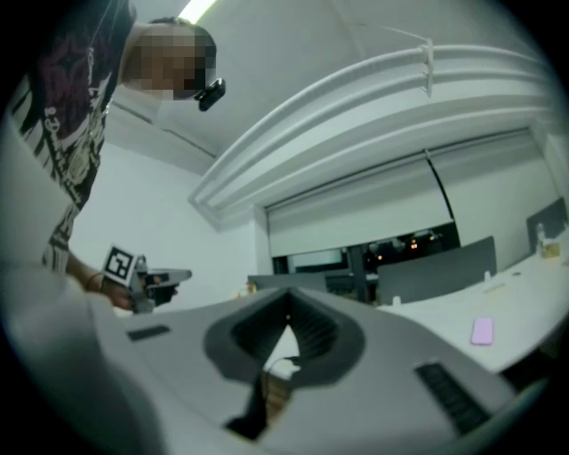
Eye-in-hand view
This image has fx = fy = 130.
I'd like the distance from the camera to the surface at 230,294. 153.9 cm.
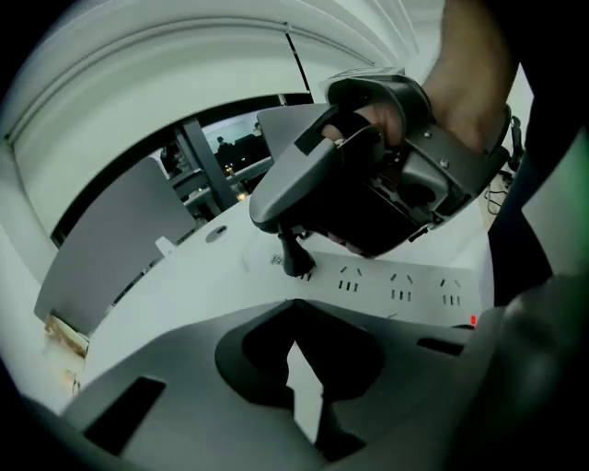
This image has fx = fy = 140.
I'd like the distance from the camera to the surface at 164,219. 29.8 cm.
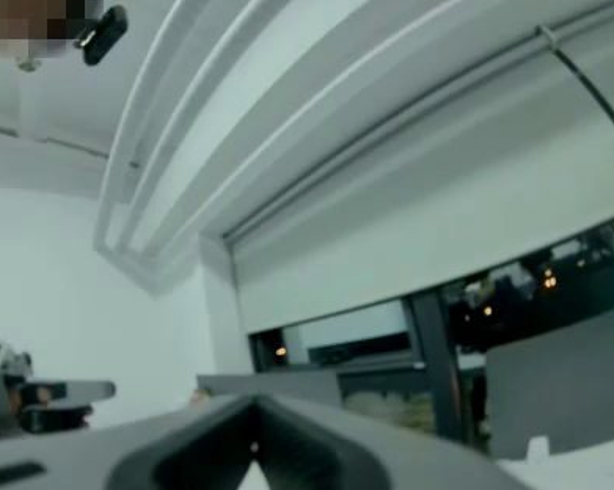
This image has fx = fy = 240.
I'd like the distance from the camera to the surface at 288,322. 104.0 cm.
